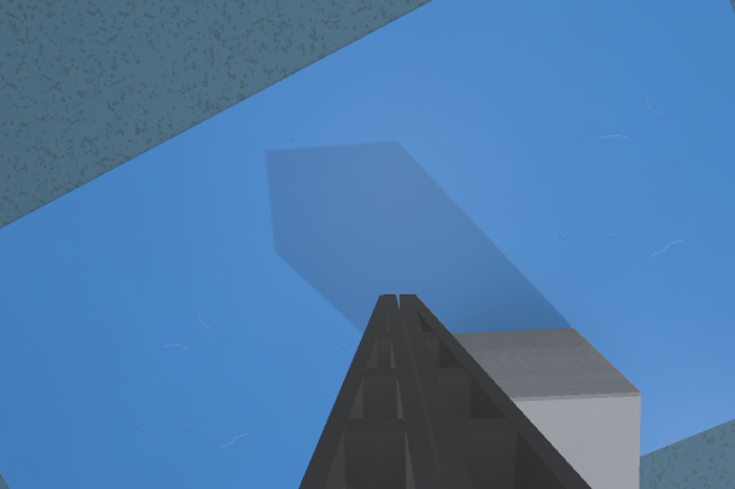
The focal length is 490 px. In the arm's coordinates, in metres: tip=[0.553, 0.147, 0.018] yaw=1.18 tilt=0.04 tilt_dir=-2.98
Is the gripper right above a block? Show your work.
Block: at (570, 402)
Going straight down, the gripper lands at: (385, 247)
Offset right in the image ≈ 0.065 m
Offset up in the image ≈ -0.045 m
Image right, in the arm's axes = (cos(yaw), sin(yaw)) = (cos(1.18), sin(1.18)) = (0.381, 0.925)
Image up, in the arm's axes = (-sin(yaw), cos(yaw)) = (-0.925, 0.381)
Move = offset right * image right + offset up * image up = 0.065 * (0.381, 0.925) + (-0.045) * (-0.925, 0.381) = (0.066, 0.043) m
Target = tip + move = (0.553, 0.147) + (0.066, 0.043) = (0.619, 0.190) m
Distance to move = sqrt(0.066^2 + 0.043^2) = 0.079 m
Lined up (within 0.02 m)? 0.079 >= 0.02, so no
